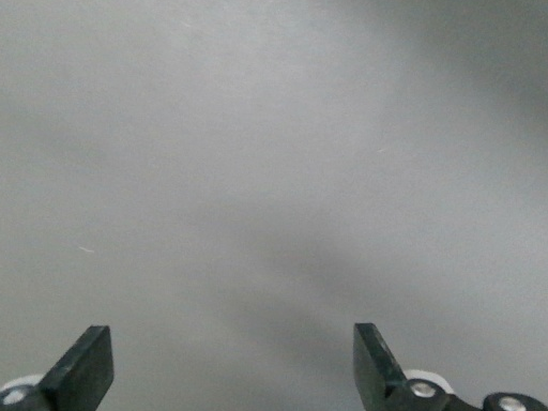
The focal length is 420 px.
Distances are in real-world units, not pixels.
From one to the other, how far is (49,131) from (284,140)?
0.254 meters

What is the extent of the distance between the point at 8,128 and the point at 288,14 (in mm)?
324

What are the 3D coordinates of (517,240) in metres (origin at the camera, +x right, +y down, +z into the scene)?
(0.252, 0.036, 0.435)

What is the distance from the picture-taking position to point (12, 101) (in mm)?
432

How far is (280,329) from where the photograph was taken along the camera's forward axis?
0.468 meters

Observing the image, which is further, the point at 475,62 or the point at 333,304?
the point at 333,304

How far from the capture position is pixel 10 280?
1.557 feet

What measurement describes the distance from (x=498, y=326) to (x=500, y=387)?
0.073m

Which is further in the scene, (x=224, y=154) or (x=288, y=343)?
(x=288, y=343)

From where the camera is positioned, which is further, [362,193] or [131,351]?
[131,351]

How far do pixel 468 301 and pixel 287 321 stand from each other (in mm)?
195

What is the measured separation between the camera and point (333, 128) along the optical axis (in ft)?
1.385

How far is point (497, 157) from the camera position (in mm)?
420

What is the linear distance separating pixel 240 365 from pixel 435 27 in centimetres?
41.4

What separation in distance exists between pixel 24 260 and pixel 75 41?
0.254 m

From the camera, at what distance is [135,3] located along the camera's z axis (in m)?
0.407

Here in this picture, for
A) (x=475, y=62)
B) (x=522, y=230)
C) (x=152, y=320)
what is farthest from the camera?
(x=152, y=320)

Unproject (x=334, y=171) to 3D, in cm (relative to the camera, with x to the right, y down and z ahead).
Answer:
(6.2, -3.5, 43.1)

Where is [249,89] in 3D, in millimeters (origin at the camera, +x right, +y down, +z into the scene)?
(-25, -118, 418)

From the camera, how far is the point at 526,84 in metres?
0.404

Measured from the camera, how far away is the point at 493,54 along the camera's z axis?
1.313ft

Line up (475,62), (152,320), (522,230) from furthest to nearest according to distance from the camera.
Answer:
(152,320)
(522,230)
(475,62)

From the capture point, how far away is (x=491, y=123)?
1.356 feet
